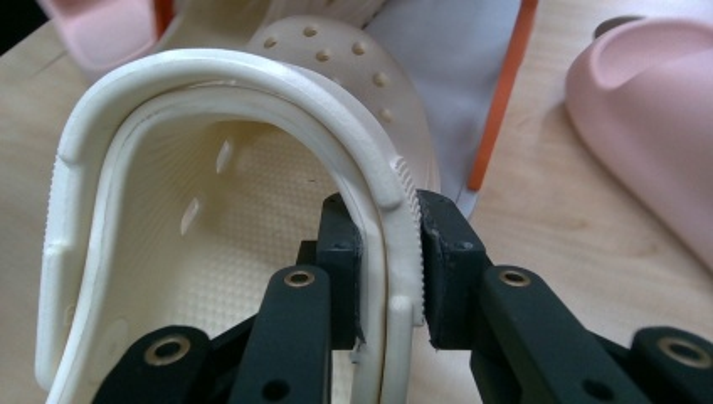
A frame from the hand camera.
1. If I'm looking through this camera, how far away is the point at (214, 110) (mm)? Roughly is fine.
89
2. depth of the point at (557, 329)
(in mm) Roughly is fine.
57
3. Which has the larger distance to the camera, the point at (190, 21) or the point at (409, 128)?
point at (190, 21)
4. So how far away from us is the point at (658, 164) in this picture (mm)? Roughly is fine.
178
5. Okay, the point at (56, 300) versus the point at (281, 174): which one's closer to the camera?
point at (56, 300)
